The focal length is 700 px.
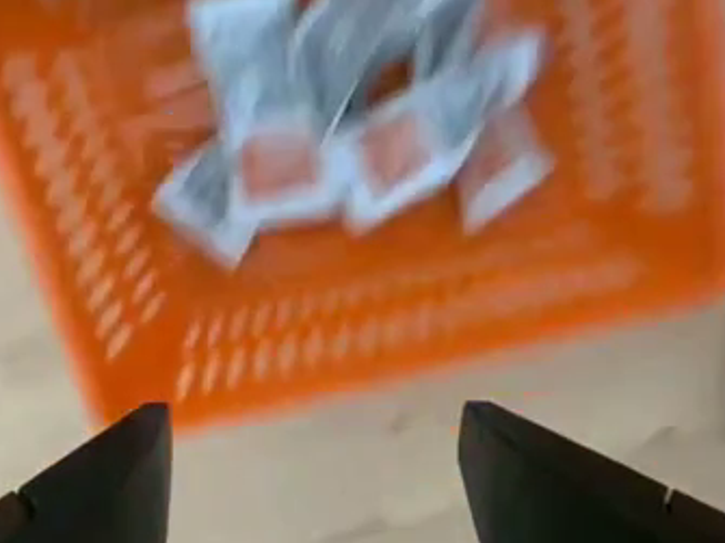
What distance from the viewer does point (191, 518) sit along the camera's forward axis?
22.8cm

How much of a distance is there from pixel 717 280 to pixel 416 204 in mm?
76

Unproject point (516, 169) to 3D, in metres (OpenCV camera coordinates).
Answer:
(0.041, -0.028, 0.202)

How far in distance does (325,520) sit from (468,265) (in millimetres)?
99

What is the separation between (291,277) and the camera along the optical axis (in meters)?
0.21

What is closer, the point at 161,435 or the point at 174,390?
the point at 161,435

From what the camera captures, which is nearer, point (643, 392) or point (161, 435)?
point (161, 435)

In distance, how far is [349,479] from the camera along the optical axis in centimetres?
22.9

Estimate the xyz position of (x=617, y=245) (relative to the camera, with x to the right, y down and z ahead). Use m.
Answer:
(0.063, -0.006, 0.188)

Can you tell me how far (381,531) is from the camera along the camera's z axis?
236 millimetres

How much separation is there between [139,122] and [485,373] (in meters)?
0.13

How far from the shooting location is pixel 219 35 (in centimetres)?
18.1

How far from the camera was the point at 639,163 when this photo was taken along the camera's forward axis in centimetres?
18.4

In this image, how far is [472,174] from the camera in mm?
202

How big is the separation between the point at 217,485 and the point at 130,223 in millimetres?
93

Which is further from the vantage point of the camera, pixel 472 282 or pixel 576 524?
pixel 472 282

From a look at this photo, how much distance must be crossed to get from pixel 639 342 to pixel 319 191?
0.353 ft

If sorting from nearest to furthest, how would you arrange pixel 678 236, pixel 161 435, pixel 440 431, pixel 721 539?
pixel 721 539 < pixel 161 435 < pixel 678 236 < pixel 440 431

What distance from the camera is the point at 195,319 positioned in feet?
0.67

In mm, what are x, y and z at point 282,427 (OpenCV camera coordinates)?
(-26, 50, 221)

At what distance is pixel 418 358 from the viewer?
6.50 inches

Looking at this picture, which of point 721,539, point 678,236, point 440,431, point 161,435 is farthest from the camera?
point 440,431

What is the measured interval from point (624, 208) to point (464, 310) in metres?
0.05
